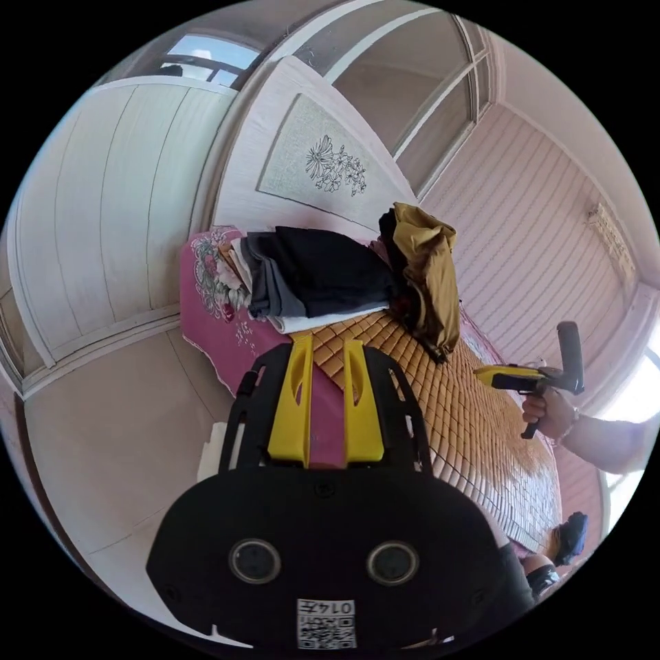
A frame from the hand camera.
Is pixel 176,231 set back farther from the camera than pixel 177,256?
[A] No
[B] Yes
A
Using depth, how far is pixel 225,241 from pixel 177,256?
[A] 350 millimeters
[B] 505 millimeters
A
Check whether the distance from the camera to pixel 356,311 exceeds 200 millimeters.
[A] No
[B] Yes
B
